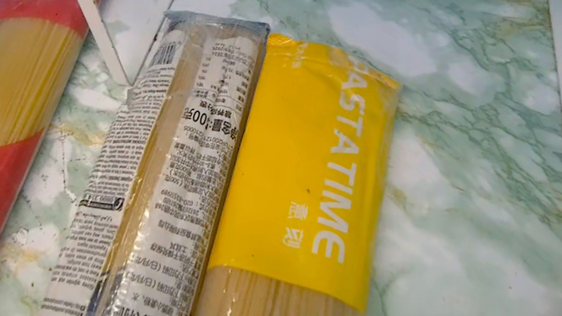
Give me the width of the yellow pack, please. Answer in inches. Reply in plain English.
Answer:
The yellow pack: about 3.0 in.
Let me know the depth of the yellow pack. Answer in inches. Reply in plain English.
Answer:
The yellow pack sits about 9.3 in away.
